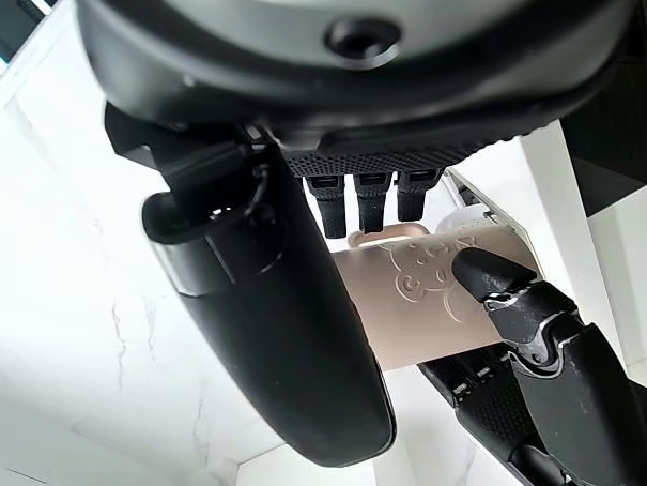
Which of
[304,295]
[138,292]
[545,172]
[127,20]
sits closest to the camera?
[127,20]

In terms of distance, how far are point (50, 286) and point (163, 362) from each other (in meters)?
0.376

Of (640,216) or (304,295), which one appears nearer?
(304,295)

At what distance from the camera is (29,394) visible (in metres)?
1.019

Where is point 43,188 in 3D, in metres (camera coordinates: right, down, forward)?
(-0.637, -0.122, 0.744)

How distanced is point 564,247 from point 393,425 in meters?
0.379

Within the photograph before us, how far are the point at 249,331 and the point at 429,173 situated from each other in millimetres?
95

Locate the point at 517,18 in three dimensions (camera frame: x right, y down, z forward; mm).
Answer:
(25, -28, 42)

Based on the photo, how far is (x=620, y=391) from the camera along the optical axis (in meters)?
0.125

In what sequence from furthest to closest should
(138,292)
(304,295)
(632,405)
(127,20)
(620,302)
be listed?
(138,292) → (620,302) → (632,405) → (304,295) → (127,20)

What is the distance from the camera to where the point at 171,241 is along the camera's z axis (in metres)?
0.056

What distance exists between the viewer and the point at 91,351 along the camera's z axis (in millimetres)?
962

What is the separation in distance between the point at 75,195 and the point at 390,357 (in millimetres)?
862

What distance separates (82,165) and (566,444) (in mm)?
911

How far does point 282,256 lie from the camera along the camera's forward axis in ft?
0.201

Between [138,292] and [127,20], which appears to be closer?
[127,20]

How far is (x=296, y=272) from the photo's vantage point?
63 millimetres

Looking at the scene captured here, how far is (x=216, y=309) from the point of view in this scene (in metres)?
0.062

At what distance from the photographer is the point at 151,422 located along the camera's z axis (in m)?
1.151

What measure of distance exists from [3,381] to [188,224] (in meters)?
1.403

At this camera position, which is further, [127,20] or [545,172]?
[545,172]

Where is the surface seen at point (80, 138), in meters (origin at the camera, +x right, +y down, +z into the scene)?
(-0.521, -0.223, 0.708)

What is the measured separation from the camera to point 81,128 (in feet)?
2.296
